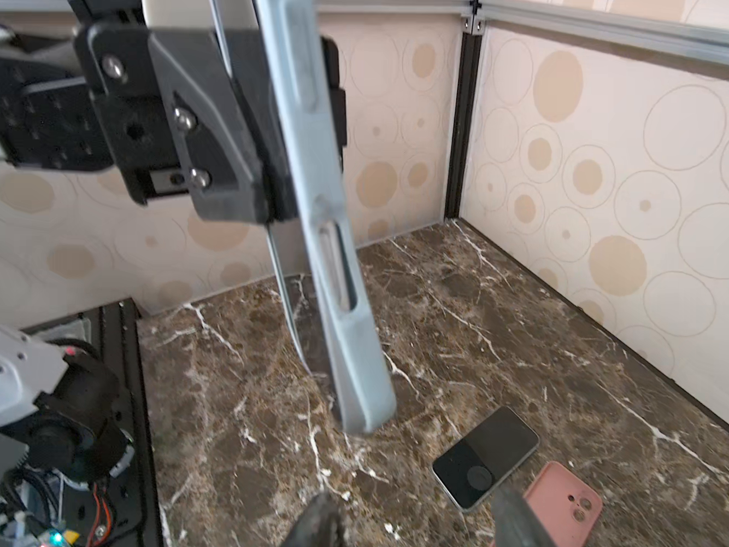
Prompt: Which sideways direction is away from the spare phone for the gripper, left or right?
Response: Left

Prompt: to line up with the pink case at (567, 506), should the gripper go left or right?
Response: Right

